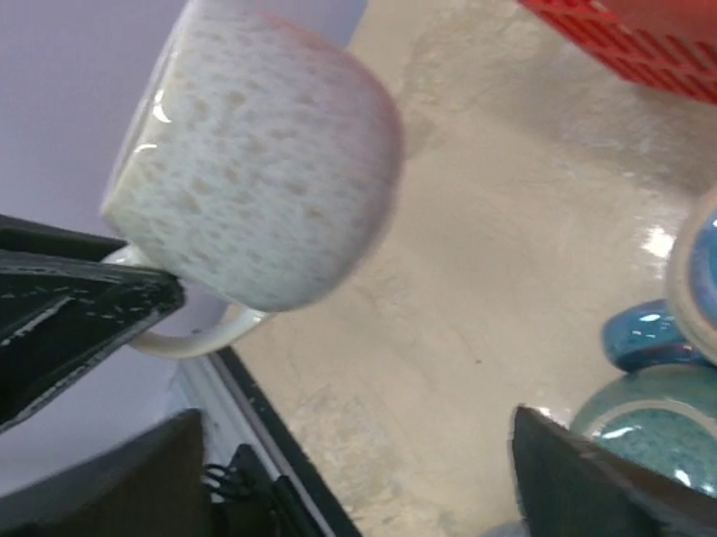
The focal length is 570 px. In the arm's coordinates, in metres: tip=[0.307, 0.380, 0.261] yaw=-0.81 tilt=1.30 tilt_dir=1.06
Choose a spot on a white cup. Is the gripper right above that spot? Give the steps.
White cup: pixel (254, 182)
Where the gripper would land: (676, 472)
Gap right in the picture ~ -0.012 m
Gap up in the picture ~ 0.065 m
Picture right, in the arm's axes = (cos(yaw), sin(yaw)) = (cos(-0.81), sin(-0.81)) = (0.689, -0.724)
Picture up, in the arm's axes = (-sin(yaw), cos(yaw)) = (0.724, 0.689)
Move = gap right * picture right + gap up * picture up = -0.012 * (0.689, -0.724) + 0.065 * (0.724, 0.689) = (0.039, 0.053) m
New position = tip + move = (0.307, 0.380) + (0.039, 0.053) = (0.346, 0.433) m
Distance to move = sqrt(0.039**2 + 0.053**2) = 0.066 m
Lined up (within 0.02 m)? 0.066 >= 0.02, so no
